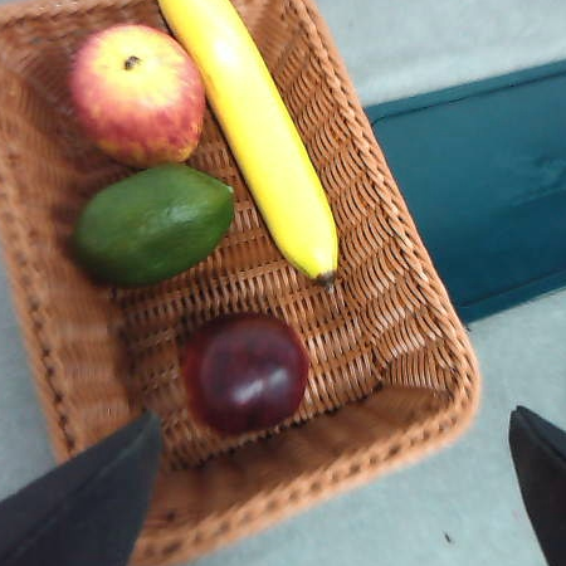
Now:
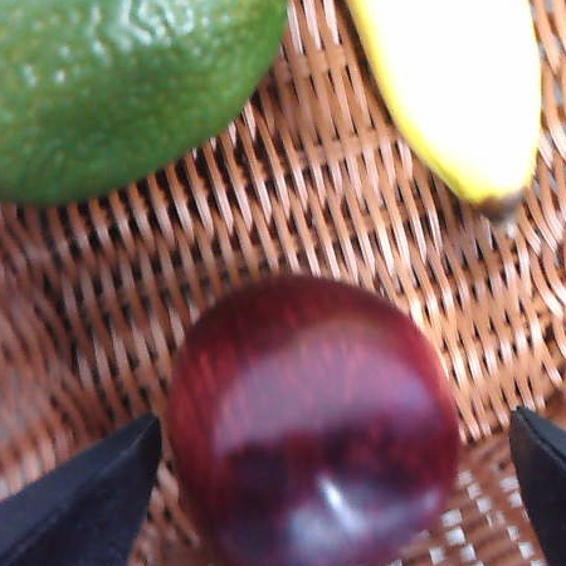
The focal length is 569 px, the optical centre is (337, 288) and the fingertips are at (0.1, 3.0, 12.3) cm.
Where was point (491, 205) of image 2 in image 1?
[320, 279]
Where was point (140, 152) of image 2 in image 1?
[174, 261]
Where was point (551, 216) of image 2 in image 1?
[361, 294]
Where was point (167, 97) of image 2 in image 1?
[187, 238]
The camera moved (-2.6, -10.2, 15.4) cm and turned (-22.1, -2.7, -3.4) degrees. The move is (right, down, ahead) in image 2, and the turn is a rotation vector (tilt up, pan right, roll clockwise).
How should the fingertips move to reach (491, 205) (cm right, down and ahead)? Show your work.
Same point in image 1: (320, 279)
Lens distortion: small
Without the rotation = (320, 279) rotated by (22.1, 2.7, 3.4) degrees = (354, 46)
Shift in y = 46 - 205 = -159 px
Pixels from centre = 46 - 288 = -242 px
Depth = (focal length · move down - pixels from centre · move ahead) / shift = (569 · (-10.2) - (-242) · 15.4) / (-159) = (-5803.8 - (-3726.8)) / (-159) = -2077 / (-159) = 13.1 cm
Right of the camera = (x - centre x) · depth / focal length = (491 - 337) · 13.1 / 569 = 3.5 cm
Down from the camera = (y - centre y) · depth / focal length = (205 - 288) · 13.1 / 569 = -1.9 cm
Offset = (right, down, depth) - fingertips = (3.5, -1.9, 13.1) - (0.1, 3.0, 12.3) = (3.4, -4.9, 0.8) cm
Would the fingertips close on that exact spot? no
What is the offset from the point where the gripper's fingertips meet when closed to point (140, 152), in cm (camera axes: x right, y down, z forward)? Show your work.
Same point in image 1: (174, 261)
Lens distortion: small
Without the rotation = (174, 261) rotated by (22.1, 2.7, 3.4) degrees = (197, 17)
Shift in y = 17 - 152 = -135 px
Pixels from centre = 17 - 288 = -271 px
Depth = (focal length · move down - pixels from centre · move ahead) / shift = (569 · (-10.2) - (-271) · 15.4) / (-135) = (-5803.8 - (-4173.4)) / (-135) = -1630.4 / (-135) = 12.1 cm
Right of the camera = (x - centre x) · depth / focal length = (140 - 337) · 12.1 / 569 = -4.2 cm
Down from the camera = (y - centre y) · depth / focal length = (152 - 288) · 12.1 / 569 = -2.9 cm
Offset = (right, down, depth) - fingertips = (-4.2, -2.9, 12.1) - (0.1, 3.0, 12.3) = (-4.3, -5.9, -0.2) cm
Would the fingertips close on that exact spot? no
